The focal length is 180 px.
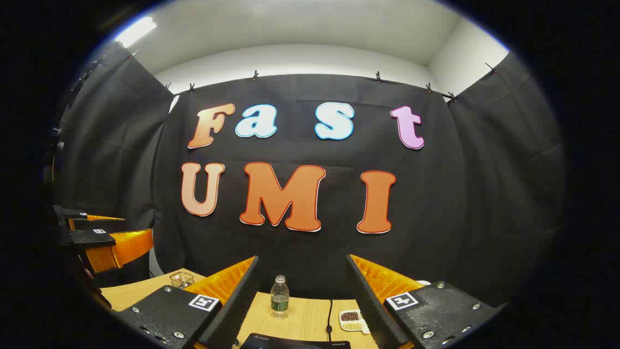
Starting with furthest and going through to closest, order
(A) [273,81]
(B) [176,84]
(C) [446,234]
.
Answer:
(B) [176,84], (A) [273,81], (C) [446,234]

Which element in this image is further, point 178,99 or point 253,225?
point 178,99

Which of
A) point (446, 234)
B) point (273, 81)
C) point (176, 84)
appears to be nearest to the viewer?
point (446, 234)

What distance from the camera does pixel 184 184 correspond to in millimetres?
812

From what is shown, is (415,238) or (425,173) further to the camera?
(425,173)

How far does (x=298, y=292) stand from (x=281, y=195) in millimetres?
554

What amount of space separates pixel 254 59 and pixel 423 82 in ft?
4.493

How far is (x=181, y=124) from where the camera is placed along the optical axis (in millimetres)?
922

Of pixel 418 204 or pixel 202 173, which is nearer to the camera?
pixel 418 204

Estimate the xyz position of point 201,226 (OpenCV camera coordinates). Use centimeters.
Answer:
(-57.2, 30.7, 76.2)

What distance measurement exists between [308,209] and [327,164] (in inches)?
9.53

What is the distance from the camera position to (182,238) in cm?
77.6

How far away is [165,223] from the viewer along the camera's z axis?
74.2 centimetres

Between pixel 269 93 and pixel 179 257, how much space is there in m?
1.285

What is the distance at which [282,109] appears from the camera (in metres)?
0.899

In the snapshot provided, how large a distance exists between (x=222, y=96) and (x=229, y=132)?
378 mm

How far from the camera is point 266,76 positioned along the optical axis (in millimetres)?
991

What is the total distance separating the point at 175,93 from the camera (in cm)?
111.3

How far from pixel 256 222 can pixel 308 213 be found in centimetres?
24.2

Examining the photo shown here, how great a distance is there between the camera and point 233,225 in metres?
0.753

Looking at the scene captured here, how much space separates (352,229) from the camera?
2.387ft

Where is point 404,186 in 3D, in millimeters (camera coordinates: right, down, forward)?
(456, 61, 760)

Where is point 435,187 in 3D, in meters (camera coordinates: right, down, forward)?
(0.654, 0.068, 0.746)
